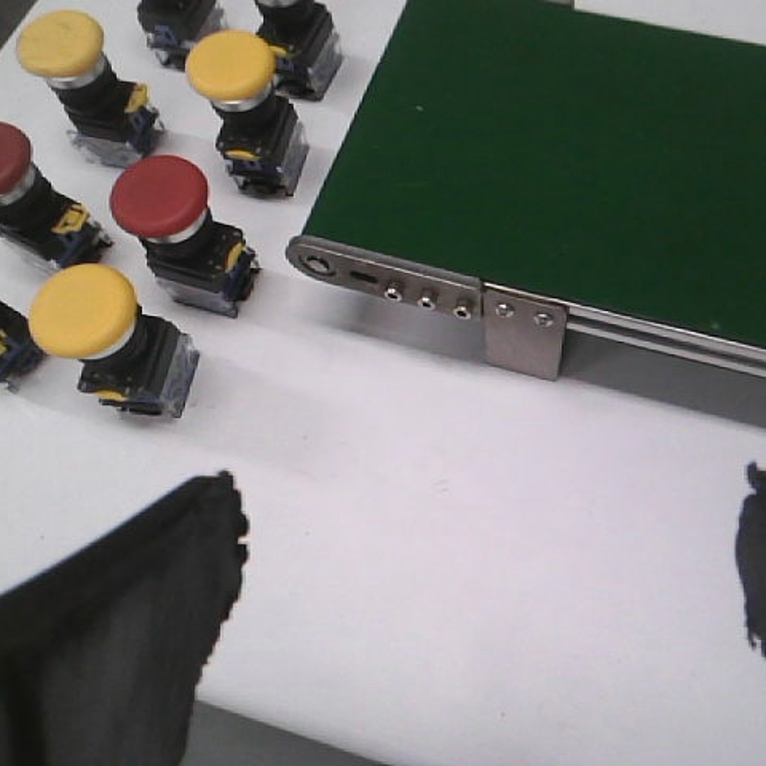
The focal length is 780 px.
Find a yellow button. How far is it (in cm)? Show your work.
Pixel: (83, 311)
Edge pixels: (31, 311), (136, 311)
Span in pixels = 136 - 31 = 105 px
Actual span: about 3.8 cm
Depth = focal length * actual span / span in pixels = 780 * 3.8 / 105 = 28.2 cm
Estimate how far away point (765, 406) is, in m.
0.348
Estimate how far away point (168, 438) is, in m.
0.346
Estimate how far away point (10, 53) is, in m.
0.445
